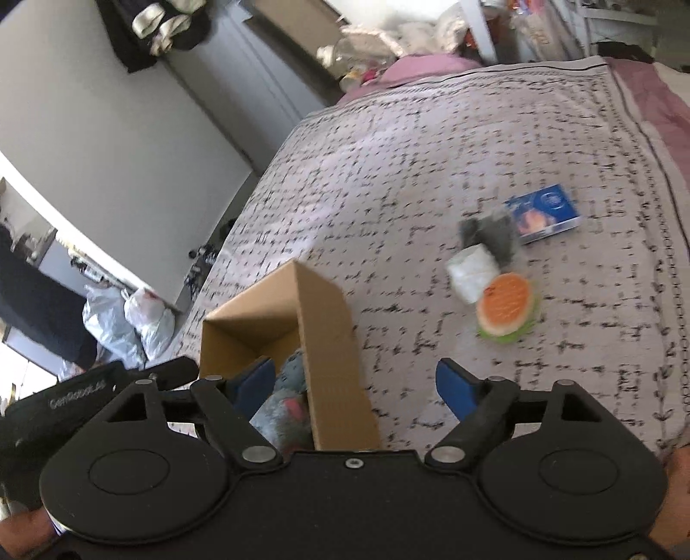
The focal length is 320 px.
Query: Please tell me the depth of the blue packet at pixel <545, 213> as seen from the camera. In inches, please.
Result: 10.8
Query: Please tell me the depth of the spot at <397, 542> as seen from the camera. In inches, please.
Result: 1.4
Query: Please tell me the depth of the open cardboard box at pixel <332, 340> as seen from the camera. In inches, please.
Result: 11.1
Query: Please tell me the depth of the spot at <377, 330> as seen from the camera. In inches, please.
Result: 13.1
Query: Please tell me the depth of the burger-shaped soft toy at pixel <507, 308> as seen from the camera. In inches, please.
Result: 9.6
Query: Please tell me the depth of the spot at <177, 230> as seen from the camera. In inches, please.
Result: 53.5
